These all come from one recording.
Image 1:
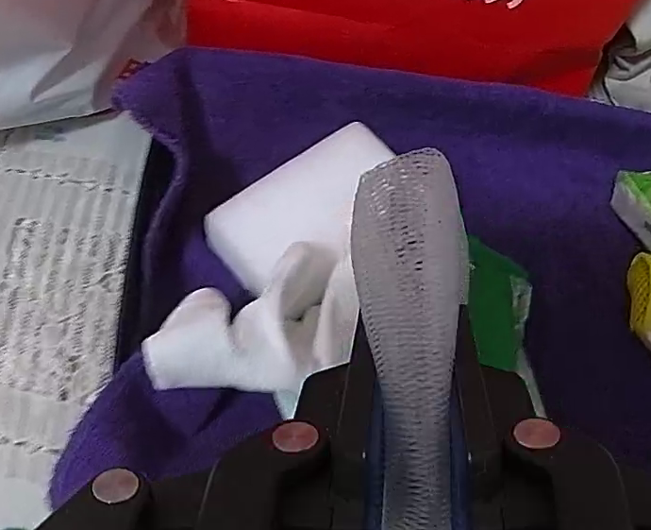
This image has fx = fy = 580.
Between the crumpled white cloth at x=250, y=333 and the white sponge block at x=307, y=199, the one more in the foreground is the crumpled white cloth.
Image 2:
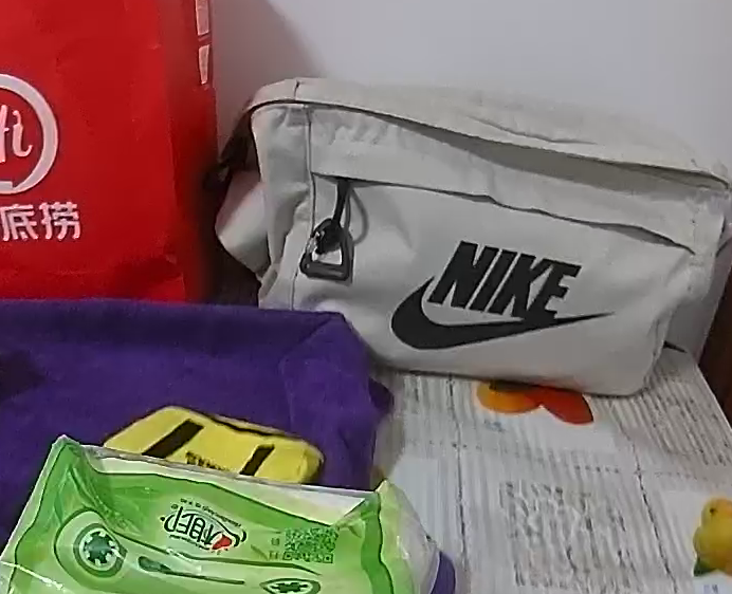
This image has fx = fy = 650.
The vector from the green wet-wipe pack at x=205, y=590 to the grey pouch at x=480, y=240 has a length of 12.8 inches.
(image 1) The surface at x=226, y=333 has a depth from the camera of 6.1 inches.
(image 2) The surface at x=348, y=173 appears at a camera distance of 15.6 inches.
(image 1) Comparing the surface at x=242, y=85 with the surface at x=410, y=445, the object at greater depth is the surface at x=242, y=85.
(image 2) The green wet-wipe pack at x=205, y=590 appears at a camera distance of 3.7 inches.
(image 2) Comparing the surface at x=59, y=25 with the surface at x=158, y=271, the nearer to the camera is the surface at x=59, y=25.
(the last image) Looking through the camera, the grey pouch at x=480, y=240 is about 15.6 inches away.
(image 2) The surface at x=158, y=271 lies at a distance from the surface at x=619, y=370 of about 12.7 inches.
